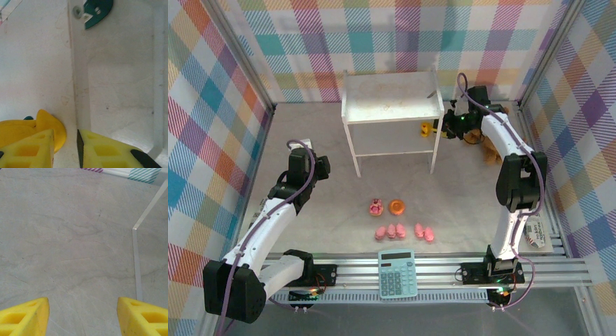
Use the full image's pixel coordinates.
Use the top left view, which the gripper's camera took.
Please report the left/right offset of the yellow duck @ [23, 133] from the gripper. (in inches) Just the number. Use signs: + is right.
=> -1.3
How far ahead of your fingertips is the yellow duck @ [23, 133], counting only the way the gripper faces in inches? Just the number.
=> 0.4
